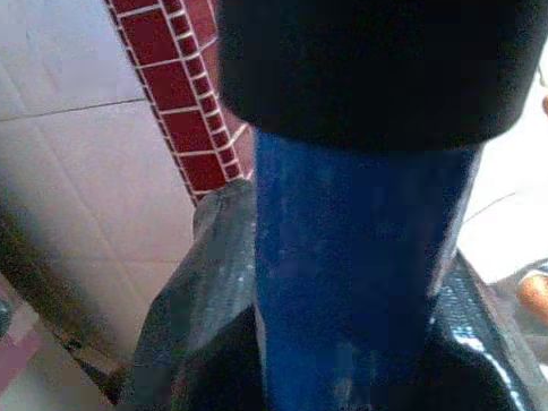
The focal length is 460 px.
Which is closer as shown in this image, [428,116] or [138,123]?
[428,116]

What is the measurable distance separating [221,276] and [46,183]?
2.051 ft

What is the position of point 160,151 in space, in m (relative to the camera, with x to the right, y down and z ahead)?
(-0.123, -0.059, 0.497)

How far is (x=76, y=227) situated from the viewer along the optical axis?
0.655 m

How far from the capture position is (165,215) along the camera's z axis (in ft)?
1.848

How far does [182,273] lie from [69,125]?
1.695 feet

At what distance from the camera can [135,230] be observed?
606 mm

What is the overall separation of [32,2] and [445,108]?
0.493 m

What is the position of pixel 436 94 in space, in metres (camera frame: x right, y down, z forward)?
(0.016, -0.011, 0.046)

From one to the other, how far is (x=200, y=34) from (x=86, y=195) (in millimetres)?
290

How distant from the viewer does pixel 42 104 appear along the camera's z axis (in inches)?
20.40

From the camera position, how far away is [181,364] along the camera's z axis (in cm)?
5.5

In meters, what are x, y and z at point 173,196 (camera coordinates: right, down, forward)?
(-0.116, -0.011, 0.535)

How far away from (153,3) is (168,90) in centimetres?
7.9

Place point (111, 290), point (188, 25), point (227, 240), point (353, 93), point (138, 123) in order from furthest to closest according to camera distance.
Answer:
point (111, 290)
point (138, 123)
point (188, 25)
point (227, 240)
point (353, 93)

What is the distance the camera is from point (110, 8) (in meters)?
0.399

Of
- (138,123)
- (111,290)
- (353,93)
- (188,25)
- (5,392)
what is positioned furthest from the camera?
(111,290)

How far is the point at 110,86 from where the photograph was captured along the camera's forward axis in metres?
0.465

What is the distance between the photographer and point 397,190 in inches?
2.03

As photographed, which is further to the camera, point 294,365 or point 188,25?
point 188,25

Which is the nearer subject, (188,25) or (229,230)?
(229,230)

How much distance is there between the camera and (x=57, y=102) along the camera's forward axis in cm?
50.7

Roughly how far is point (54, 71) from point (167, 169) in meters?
0.153
